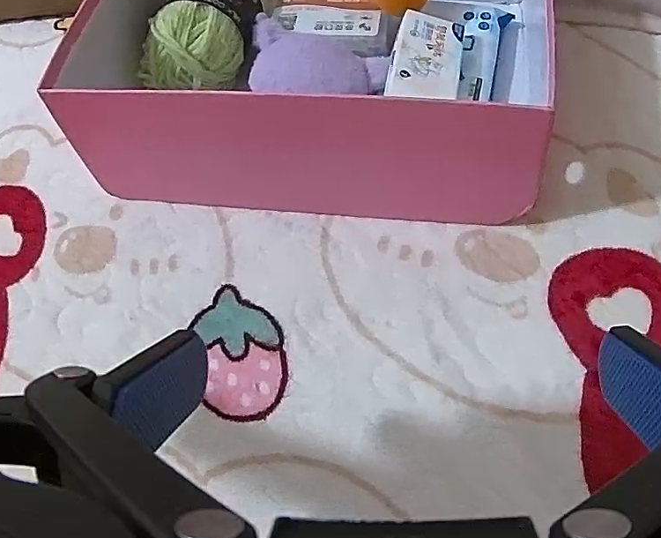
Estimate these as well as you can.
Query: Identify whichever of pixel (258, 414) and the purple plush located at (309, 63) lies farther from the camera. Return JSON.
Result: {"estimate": "purple plush located at (309, 63)"}
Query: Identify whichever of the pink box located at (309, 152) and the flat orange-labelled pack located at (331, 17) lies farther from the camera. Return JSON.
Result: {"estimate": "flat orange-labelled pack"}
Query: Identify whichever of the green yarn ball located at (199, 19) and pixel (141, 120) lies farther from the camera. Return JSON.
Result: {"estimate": "green yarn ball located at (199, 19)"}
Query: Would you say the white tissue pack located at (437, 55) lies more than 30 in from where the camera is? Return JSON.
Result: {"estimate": false}
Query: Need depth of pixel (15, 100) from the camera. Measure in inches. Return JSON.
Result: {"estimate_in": 18.9}
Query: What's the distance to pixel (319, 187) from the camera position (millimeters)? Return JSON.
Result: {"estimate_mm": 369}
